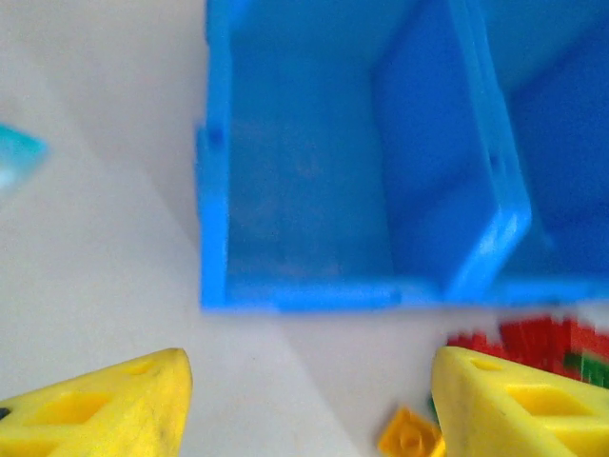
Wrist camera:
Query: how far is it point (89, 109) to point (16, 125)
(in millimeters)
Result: 46 mm
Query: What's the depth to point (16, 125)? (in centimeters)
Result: 24.7 cm
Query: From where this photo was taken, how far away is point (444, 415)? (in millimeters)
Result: 87 mm
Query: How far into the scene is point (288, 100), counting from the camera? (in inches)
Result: 12.0 in
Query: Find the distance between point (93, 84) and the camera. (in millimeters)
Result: 270 mm
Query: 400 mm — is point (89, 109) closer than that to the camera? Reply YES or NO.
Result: YES
